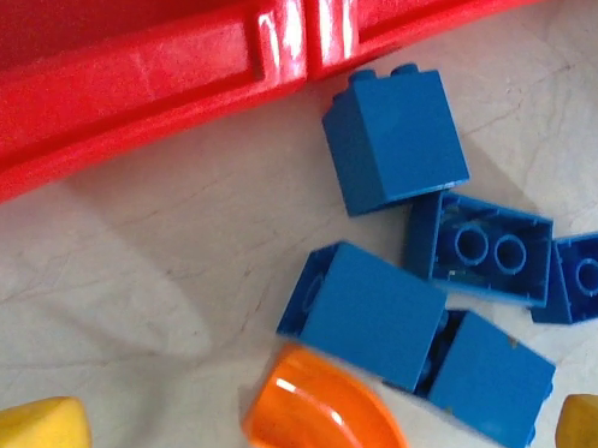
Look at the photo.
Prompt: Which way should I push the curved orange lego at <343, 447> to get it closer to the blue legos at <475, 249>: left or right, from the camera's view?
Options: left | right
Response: right

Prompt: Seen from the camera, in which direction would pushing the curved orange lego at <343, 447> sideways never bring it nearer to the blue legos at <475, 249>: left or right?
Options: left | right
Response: left

